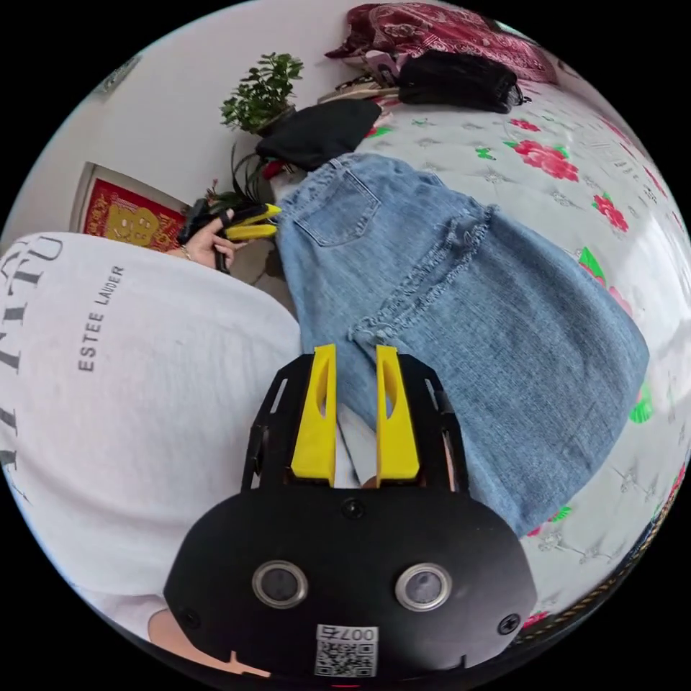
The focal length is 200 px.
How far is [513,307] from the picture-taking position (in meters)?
0.183

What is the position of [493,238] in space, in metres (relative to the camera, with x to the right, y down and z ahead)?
(0.198, -0.155, 0.202)

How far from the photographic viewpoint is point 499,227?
0.635 feet

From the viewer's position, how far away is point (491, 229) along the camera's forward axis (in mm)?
204

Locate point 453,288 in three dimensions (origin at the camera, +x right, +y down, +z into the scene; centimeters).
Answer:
(13.0, -7.8, 21.8)

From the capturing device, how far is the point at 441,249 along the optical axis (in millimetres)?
231

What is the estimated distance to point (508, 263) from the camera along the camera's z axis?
188 mm

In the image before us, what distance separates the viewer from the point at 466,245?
0.708 ft

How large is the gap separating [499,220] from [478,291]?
0.119m

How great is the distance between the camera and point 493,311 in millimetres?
195

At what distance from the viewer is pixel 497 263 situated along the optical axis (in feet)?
0.641

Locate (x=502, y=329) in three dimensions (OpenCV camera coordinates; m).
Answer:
(0.176, -0.027, 0.187)

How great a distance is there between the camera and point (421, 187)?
0.874 feet
